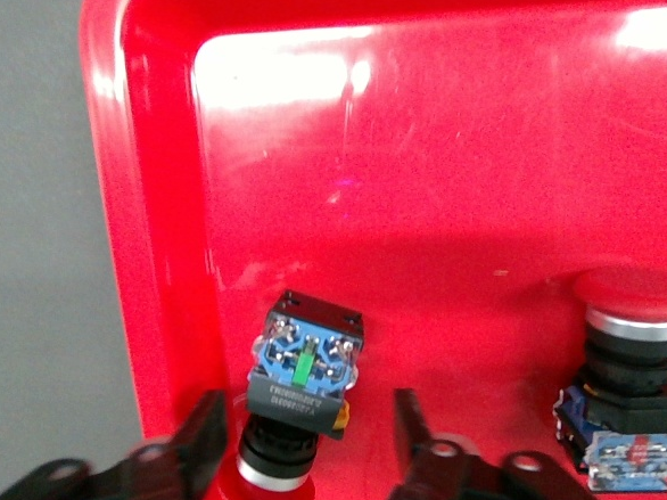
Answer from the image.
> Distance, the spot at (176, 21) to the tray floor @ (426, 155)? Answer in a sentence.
I'd say 3.8 inches.
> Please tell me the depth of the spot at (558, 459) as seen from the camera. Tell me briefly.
Somewhere near 7.0 inches.
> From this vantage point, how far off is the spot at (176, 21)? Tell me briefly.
5.9 inches.
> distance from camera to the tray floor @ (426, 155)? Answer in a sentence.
The tray floor @ (426, 155) sits about 6.3 inches away.
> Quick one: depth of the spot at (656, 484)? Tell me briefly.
Close to 5.8 inches.
